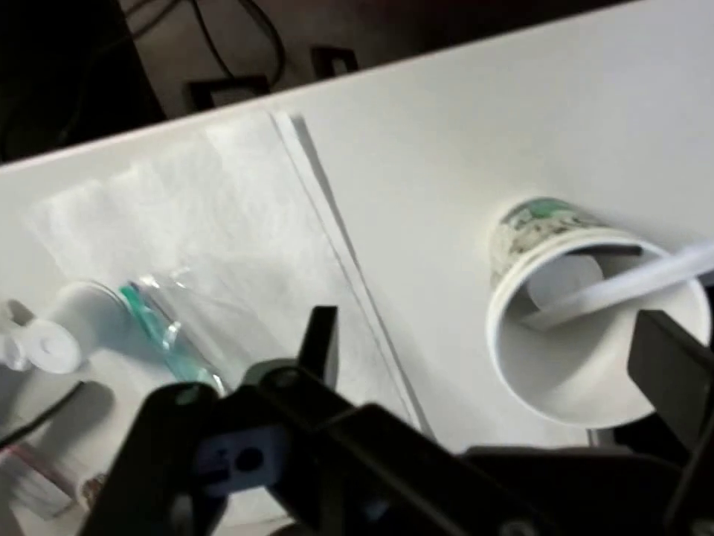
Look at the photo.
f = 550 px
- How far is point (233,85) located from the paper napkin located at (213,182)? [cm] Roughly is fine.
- Best guess: 90 centimeters.
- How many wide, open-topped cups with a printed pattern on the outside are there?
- One
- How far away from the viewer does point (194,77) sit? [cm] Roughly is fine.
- It's about 117 centimeters away.
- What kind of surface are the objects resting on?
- They are on a plain white tabletop.
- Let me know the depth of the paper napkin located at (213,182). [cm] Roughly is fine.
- The paper napkin located at (213,182) sits about 34 centimeters away.
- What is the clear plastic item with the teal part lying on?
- A white paper sheet
